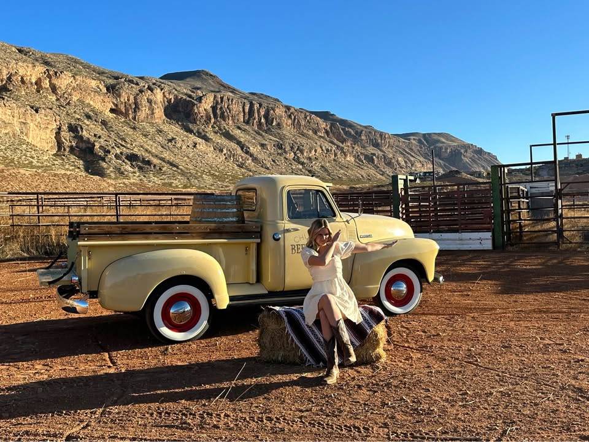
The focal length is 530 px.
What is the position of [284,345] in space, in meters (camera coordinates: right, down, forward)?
(-0.10, 1.26, 5.39)

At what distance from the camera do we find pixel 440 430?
3.74m

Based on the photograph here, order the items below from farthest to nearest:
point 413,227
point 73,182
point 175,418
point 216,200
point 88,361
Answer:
point 73,182 > point 413,227 > point 216,200 > point 88,361 > point 175,418

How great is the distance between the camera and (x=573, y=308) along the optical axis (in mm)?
7762

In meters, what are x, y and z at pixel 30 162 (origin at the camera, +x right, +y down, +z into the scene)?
(-29.05, -6.39, 58.66)

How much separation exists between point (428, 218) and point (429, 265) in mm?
10761

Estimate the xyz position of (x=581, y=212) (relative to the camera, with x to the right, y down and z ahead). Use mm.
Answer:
(16390, -508, 30406)

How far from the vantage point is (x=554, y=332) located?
251 inches

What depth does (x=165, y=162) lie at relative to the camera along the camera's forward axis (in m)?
76.2

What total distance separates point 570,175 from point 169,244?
59.2m

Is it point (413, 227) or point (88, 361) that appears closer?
point (88, 361)

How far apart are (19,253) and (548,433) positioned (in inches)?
582

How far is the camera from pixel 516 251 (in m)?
15.9

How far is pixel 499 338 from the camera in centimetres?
615

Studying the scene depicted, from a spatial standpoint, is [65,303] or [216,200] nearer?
[65,303]

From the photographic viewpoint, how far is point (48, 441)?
12.1ft

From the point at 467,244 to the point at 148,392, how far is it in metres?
13.9

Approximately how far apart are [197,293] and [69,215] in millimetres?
11239

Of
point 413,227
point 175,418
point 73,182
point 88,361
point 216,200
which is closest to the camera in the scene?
point 175,418

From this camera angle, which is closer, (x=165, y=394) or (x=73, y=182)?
(x=165, y=394)

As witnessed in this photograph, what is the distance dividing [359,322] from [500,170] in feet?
42.1

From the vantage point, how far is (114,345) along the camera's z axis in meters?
6.43

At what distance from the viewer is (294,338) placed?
536cm
